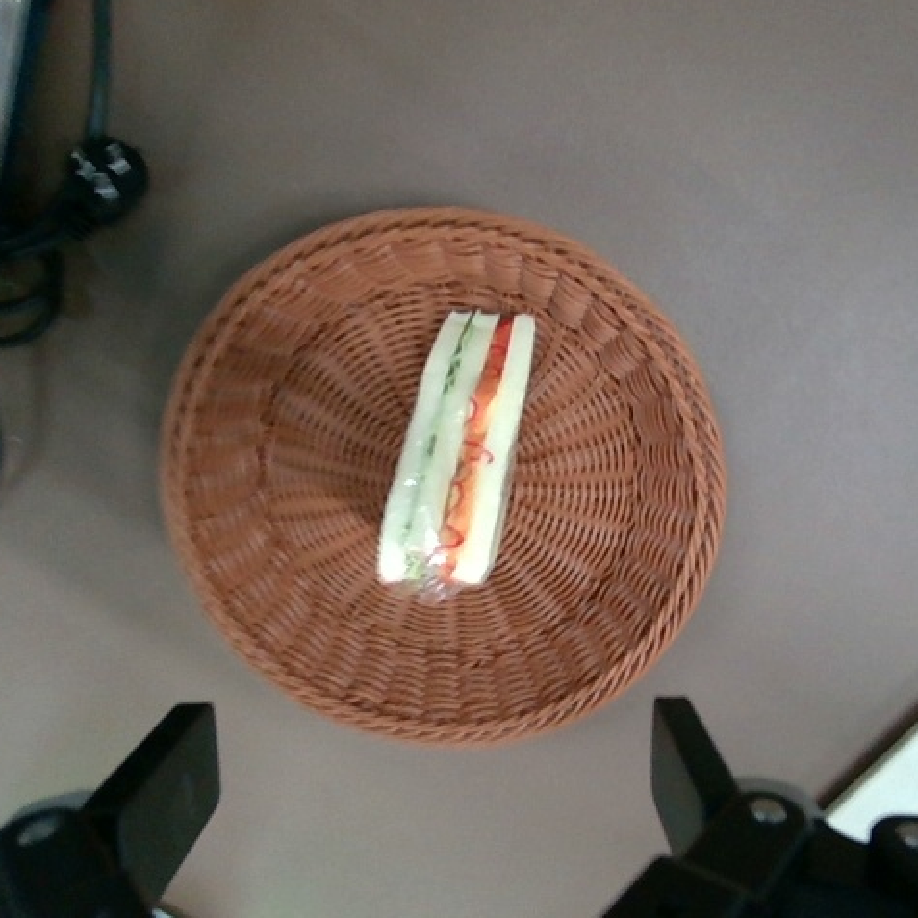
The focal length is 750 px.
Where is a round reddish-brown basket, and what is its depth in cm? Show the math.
Location: (276, 630)
Edges: (160, 476), (726, 476)
Size in the image = 726 - 160 = 566 px
True size ≈ 29.2 cm
Depth = focal length * true size / size in the image = 750 * 29.2 / 566 = 38.7 cm
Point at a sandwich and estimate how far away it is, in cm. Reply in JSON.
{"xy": [459, 445], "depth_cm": 34.5}
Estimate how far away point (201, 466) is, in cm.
39.5
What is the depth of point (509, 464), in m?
0.355
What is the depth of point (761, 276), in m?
0.409
